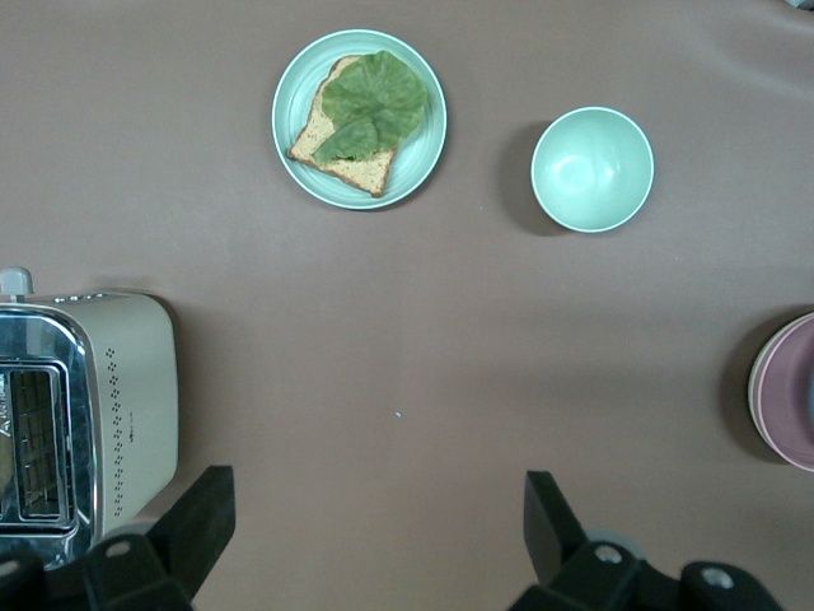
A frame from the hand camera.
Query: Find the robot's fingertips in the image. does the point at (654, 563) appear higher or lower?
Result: lower
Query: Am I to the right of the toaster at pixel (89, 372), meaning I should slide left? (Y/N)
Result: Y
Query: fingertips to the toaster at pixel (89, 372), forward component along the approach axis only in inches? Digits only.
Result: 10.6
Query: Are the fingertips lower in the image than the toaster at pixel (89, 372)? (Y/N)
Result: Y
